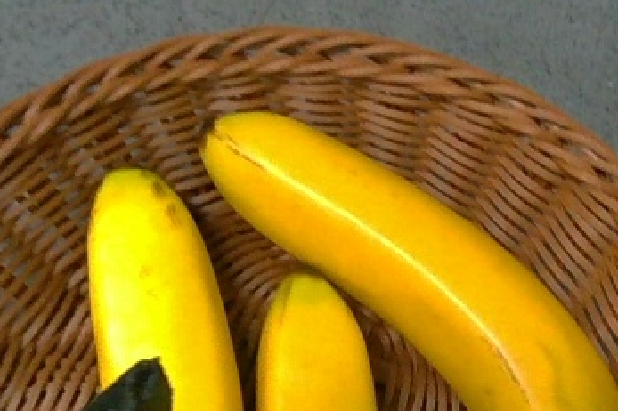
Shifting the gripper to the camera's left: is that moving closer to the banana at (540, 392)?
a) yes b) no
b
If the photo were rotated a quarter turn counterclockwise, would the banana end up nearer the top or bottom?
a) bottom b) top
b
